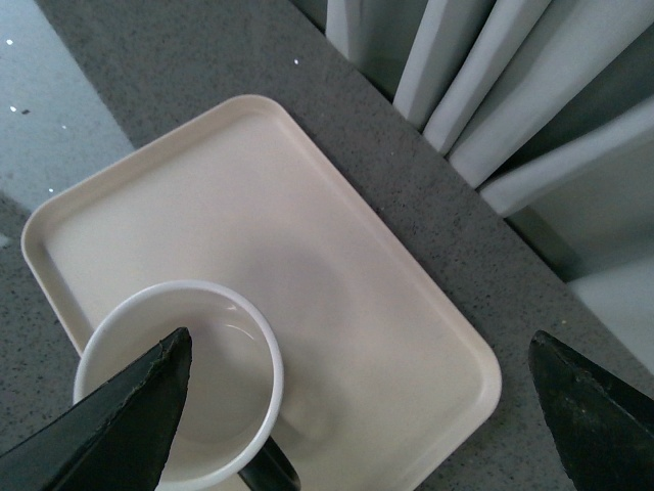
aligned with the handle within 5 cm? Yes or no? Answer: No
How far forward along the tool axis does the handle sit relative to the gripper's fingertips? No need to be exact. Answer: 4 cm
